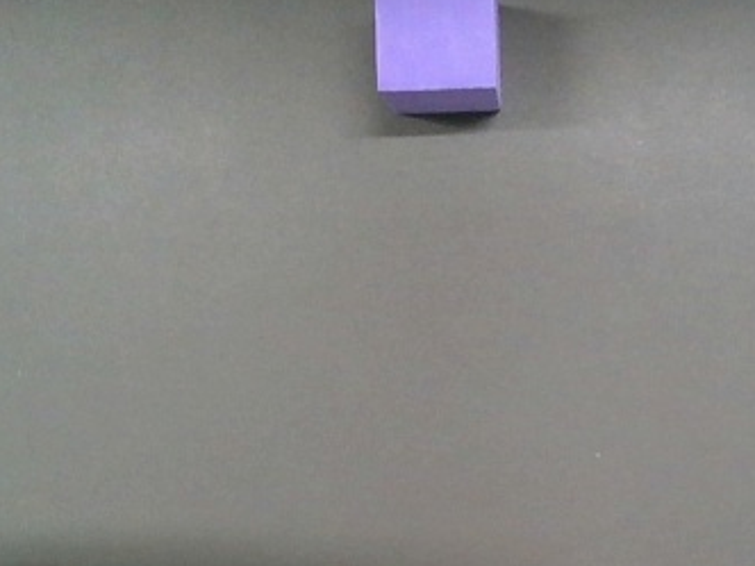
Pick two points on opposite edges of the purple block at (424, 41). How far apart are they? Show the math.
Physical size ≈ 6.2 cm
Edge pixels: (375, 43), (496, 39)
Apparent size = sqrt((496 - 375)^2 + (43 - 39)^2) = 121 px
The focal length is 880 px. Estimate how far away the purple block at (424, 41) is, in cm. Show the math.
Distance = focal length * physical size / apparent size = 880 * 6.2 / 121 = 45.1 cm
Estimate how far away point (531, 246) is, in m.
0.518
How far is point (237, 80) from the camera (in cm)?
51.0
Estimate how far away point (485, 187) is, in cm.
51.4
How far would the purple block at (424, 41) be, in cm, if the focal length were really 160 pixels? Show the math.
Distance = focal length * physical size / apparent size = 160 * 6.2 / 121 = 8.2 cm
